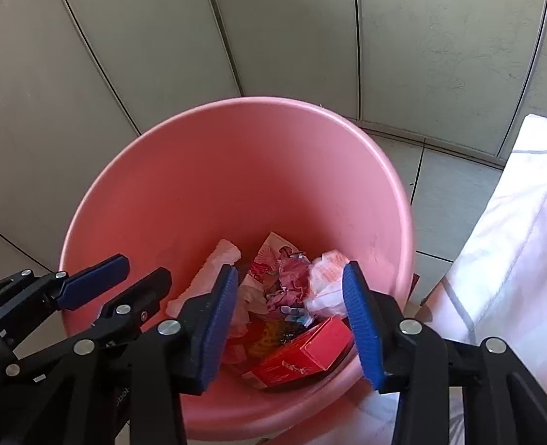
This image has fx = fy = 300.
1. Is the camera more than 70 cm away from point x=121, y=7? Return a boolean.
False
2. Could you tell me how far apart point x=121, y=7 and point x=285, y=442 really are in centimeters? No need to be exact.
68 cm.
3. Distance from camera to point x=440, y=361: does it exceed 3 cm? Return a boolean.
True
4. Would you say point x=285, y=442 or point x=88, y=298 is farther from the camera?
Point x=88, y=298.
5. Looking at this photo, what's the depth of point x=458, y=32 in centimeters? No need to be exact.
42 cm.
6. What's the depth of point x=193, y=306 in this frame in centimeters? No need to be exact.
10 cm.
